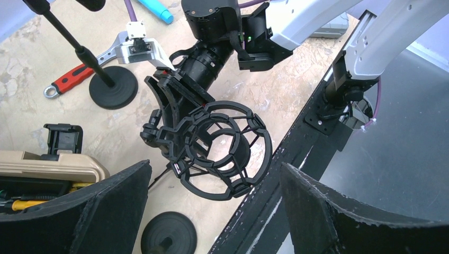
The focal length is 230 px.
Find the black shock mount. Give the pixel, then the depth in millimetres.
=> (217, 148), 515 mm
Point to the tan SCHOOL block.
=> I can't tell, because I don't see any tan SCHOOL block.
